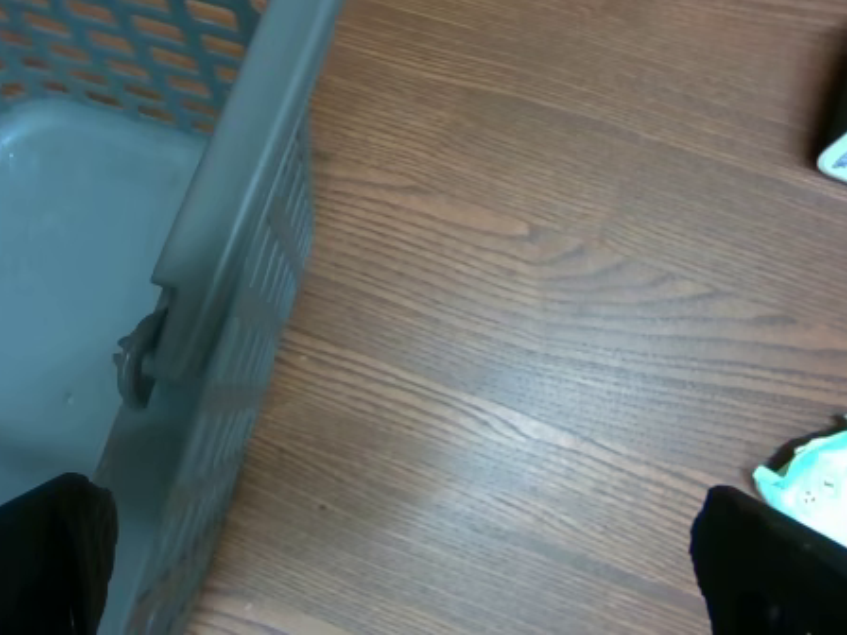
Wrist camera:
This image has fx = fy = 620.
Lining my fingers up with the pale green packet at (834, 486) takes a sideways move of 26.6 centimetres to the right.
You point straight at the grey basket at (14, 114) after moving 25.0 centimetres to the left and 0.5 centimetres up.
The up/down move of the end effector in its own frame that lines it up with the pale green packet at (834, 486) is 19.3 centimetres down.
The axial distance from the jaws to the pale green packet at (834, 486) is 21.1 centimetres.
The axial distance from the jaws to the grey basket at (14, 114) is 33.7 centimetres.
